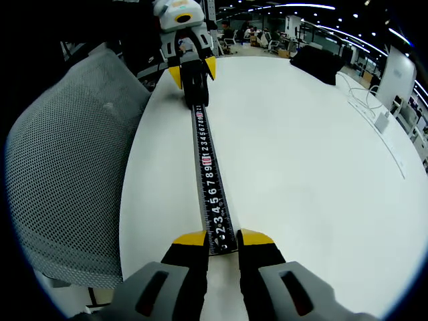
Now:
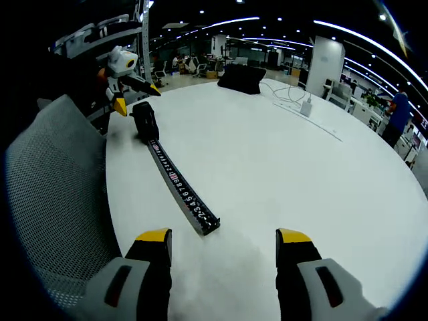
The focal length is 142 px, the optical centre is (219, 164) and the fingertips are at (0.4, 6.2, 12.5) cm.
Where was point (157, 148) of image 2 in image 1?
[201, 117]
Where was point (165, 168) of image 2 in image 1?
[200, 145]
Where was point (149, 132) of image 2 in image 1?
[196, 95]
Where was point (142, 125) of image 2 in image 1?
[189, 85]
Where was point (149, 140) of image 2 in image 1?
[195, 104]
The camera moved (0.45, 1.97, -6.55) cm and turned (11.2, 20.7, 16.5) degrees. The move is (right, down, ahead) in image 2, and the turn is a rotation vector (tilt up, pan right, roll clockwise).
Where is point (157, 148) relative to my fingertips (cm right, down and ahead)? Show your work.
Match in image 1: (201, 117)
Lens distortion: too large to triangulate
Depth ≈ 26.4 cm
Right of the camera ≈ -12.4 cm
Down from the camera ≈ -3.1 cm
From the fingertips = (right, down, depth) - fingertips = (-12.4, -3.1, 26.4) - (0.4, 6.2, 12.5) = (-12.8, -9.3, 13.9) cm
Between the fingers? no
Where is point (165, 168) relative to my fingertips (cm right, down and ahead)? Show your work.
Match in image 1: (200, 145)
Lens distortion: too large to triangulate
Depth ≈ 22.3 cm
Right of the camera ≈ -8.9 cm
Down from the camera ≈ 0.7 cm
From the fingertips = (right, down, depth) - fingertips = (-8.9, 0.7, 22.3) - (0.4, 6.2, 12.5) = (-9.3, -5.5, 9.8) cm
Between the fingers? no
